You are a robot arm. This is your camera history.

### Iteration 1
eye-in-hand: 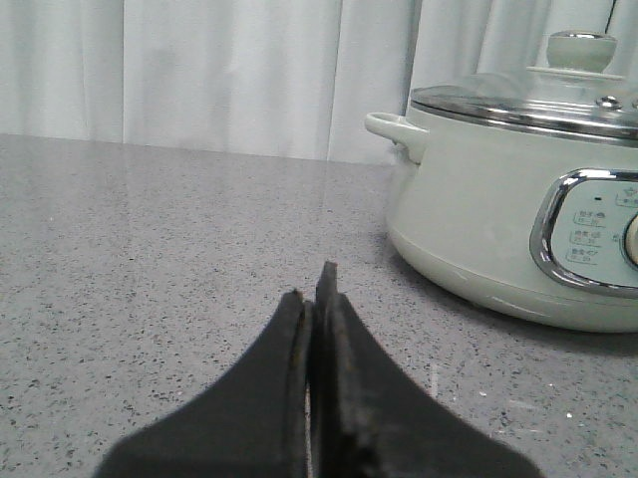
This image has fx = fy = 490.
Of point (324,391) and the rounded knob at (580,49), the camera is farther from the rounded knob at (580,49).

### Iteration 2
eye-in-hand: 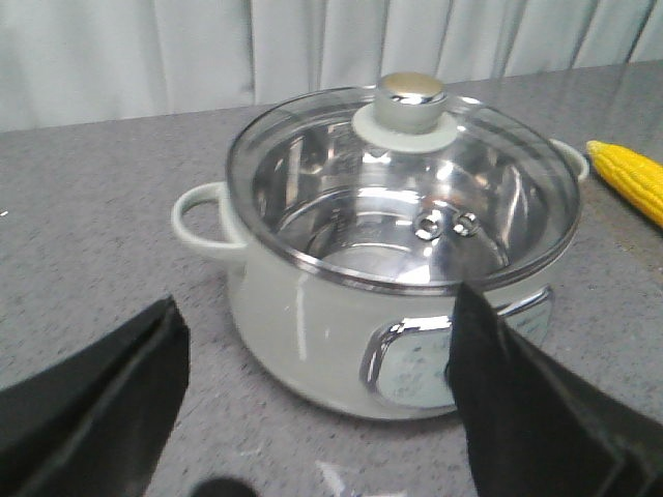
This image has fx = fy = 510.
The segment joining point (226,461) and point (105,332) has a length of 14.8cm.
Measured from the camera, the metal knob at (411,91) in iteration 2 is 30.6cm away.
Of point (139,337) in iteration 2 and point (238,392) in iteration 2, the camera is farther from point (238,392) in iteration 2.
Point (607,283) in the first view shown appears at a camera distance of 28.6cm.
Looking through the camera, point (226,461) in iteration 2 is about 32.4cm away.
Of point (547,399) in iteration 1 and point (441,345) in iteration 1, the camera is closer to point (547,399) in iteration 1.
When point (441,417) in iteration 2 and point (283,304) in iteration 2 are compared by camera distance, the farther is point (441,417) in iteration 2.
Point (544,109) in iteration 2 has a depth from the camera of 74.0cm.
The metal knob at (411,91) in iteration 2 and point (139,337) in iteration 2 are 25.2cm apart.
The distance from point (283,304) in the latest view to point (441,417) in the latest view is 14.7cm.
